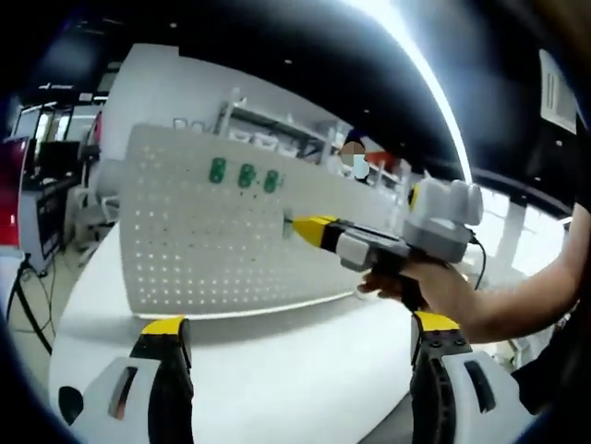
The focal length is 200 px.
Looking at this photo, would you say the table located at (277,370) is nearer to the camera than the point at (363,75)? (Y/N)

Y

How far does the camera sit from the pegboard located at (199,244)?

32.0 cm

The point at (434,104) or the point at (266,298), farther from camera?

the point at (434,104)

Say the depth of the point at (317,361).

33.9 cm

